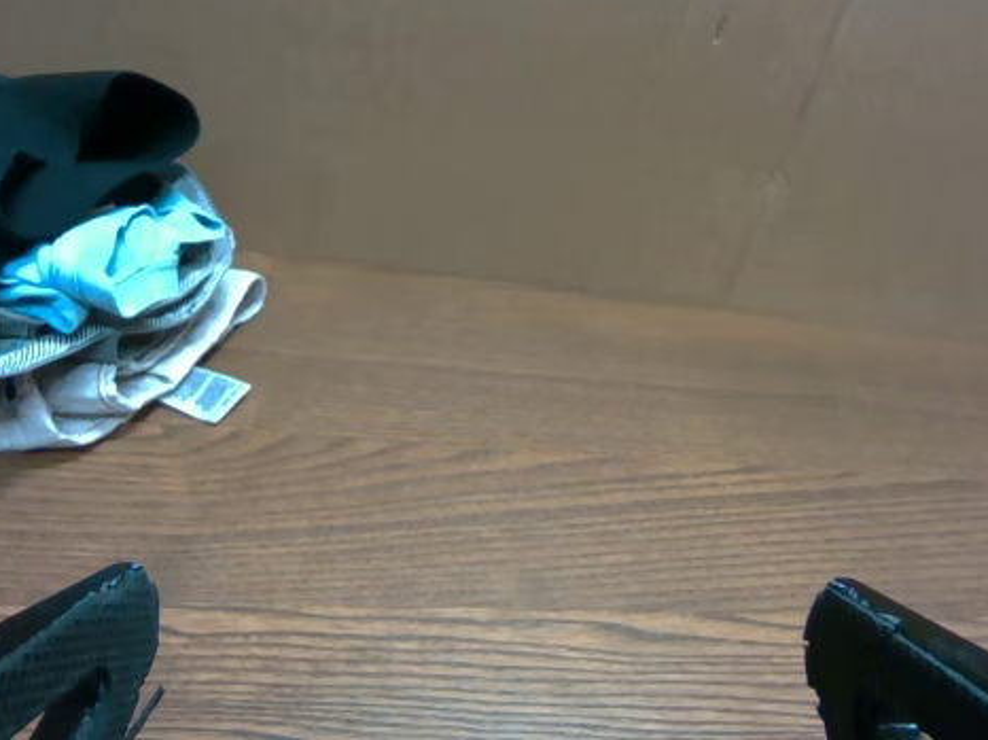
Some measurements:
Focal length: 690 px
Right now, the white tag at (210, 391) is 34.8 cm from the gripper tips.
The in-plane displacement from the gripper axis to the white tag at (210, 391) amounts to 16.2 cm left and 12.2 cm down.
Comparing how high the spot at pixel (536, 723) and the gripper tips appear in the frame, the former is lower.
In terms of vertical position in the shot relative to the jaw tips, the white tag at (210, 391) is further up.
